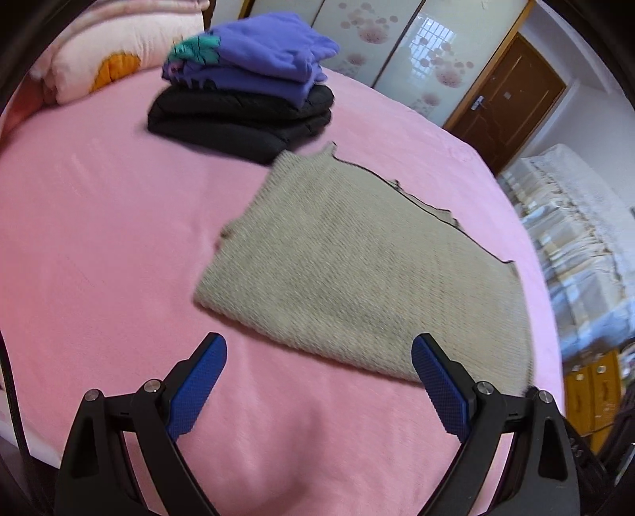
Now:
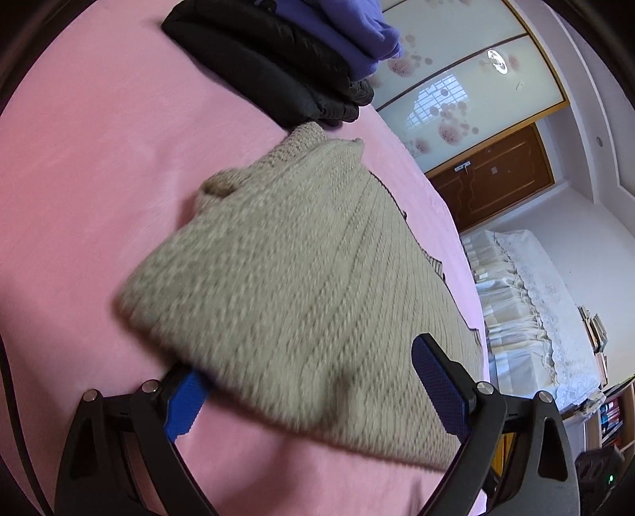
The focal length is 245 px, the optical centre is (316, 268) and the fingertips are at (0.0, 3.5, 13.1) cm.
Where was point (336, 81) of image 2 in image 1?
[285, 116]
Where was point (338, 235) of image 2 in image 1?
[312, 229]
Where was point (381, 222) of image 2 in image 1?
[351, 205]
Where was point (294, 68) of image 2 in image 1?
[253, 121]
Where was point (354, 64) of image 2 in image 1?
[290, 96]
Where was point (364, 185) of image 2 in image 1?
[335, 182]
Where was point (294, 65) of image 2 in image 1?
[251, 119]
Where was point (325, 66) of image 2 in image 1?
[271, 111]
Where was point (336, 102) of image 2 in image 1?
[297, 126]
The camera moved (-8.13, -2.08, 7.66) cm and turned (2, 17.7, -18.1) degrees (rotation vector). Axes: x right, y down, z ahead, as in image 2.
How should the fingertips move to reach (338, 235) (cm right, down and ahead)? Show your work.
Same point in image 1: (312, 229)
Lens distortion: small
With the camera's turn undone = (312, 229) rotated by (-2, -17.7, 18.1) degrees = (247, 224)
Parallax in x = 247 - 338 = -91 px
Pixels from centre = 247 - 316 = -69 px
Depth = (focal length * move right - pixels from centre * move ahead) / parallax = (245 * (-8.13) - (-69) * 7.66) / (-91) = (-1991.85 - (-528.54)) / (-91) = -1463.31 / (-91) = 16.1 cm
Right of the camera = (x - centre x) * depth / focal length = (338 - 316) * 16.1 / 245 = 1.4 cm
Down from the camera = (y - centre y) * depth / focal length = (235 - 268) * 16.1 / 245 = -2.2 cm
From the fingertips = (right, down, depth) - fingertips = (1.4, -2.2, 16.1) - (0.0, 3.5, 13.1) = (1.4, -5.7, 3.0) cm
Between the fingers? no
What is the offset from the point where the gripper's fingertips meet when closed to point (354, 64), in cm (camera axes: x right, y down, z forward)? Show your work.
Same point in image 1: (290, 96)
Lens distortion: significant, but it mostly cancels in the depth
With the camera's turn undone = (290, 96) rotated by (-2, -17.7, 18.1) degrees = (269, 89)
Parallax in x = 269 - 354 = -85 px
Pixels from centre = 269 - 316 = -47 px
Depth = (focal length * move right - pixels from centre * move ahead) / parallax = (245 * (-8.13) - (-47) * 7.66) / (-85) = (-1991.85 - (-360.02)) / (-85) = -1631.83 / (-85) = 19.2 cm
Right of the camera ~ 4.0 cm
Down from the camera ~ -22.0 cm
From the fingertips = (right, down, depth) - fingertips = (4.0, -22.0, 19.2) - (0.0, 3.5, 13.1) = (4.0, -25.5, 6.1) cm
Between the fingers? no
